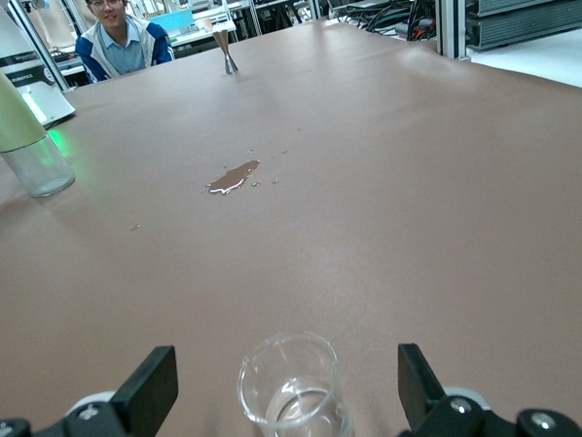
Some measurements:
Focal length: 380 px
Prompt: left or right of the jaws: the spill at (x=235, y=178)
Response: Left

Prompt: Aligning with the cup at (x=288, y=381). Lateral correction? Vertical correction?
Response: 0.5 centimetres to the left, 5.7 centimetres down

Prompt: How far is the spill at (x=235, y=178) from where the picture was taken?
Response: 50.9 centimetres

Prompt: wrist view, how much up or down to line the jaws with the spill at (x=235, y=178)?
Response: 6.4 centimetres up

